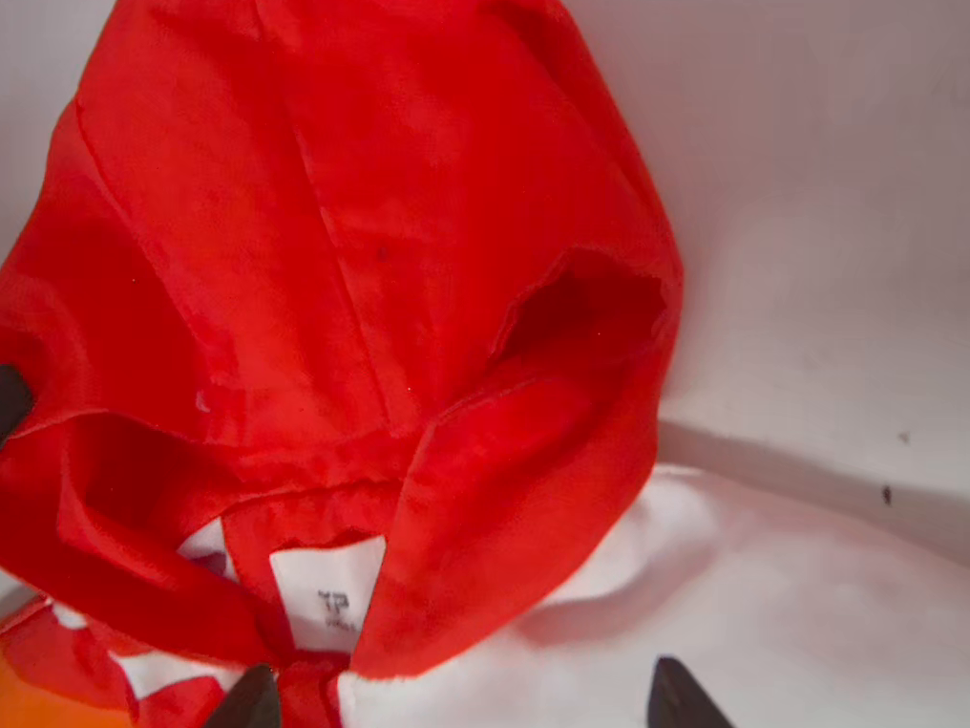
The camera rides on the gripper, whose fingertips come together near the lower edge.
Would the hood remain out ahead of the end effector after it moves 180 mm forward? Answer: no
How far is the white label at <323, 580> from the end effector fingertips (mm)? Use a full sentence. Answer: The white label at <323, 580> sits 120 mm from the gripper's fingertips.
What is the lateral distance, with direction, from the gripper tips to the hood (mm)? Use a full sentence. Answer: In the left-right direction, the hood is displaced from the claw by 46 mm left.
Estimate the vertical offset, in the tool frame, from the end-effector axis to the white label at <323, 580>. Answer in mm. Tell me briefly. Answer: It's 69 mm down in the gripper's frame.
